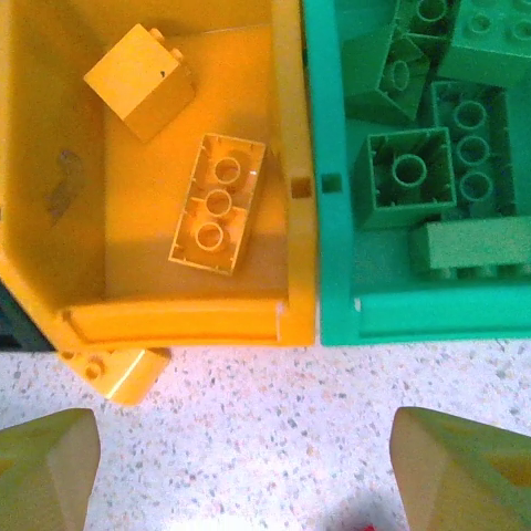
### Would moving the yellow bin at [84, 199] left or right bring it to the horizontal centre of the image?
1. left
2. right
2

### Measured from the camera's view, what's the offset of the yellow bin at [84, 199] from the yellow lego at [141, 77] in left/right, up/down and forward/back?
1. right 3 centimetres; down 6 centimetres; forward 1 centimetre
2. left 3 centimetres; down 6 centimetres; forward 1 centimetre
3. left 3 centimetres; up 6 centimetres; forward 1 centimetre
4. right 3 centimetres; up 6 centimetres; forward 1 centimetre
2

